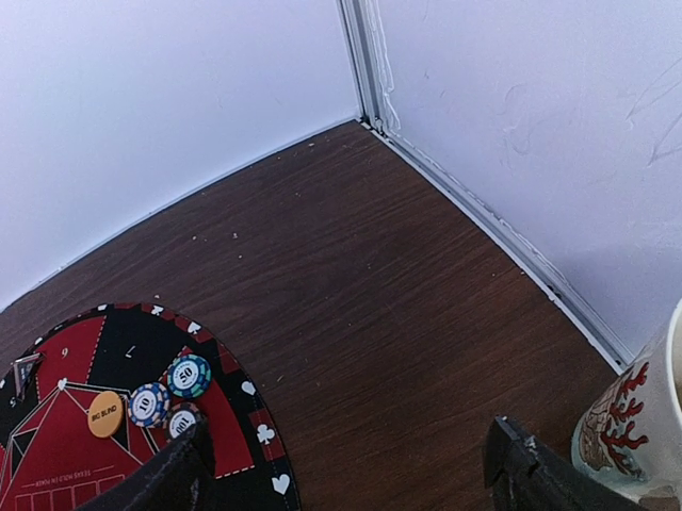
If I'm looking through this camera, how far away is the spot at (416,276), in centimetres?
Its depth is about 31.4 cm.
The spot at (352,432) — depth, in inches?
Looks like 9.3 in.
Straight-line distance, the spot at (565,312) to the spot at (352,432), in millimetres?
Approximately 194 mm.
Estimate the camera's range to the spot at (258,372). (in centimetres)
28.2 cm.
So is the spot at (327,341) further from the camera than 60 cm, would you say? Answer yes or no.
No.
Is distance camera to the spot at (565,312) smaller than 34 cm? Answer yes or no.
Yes.
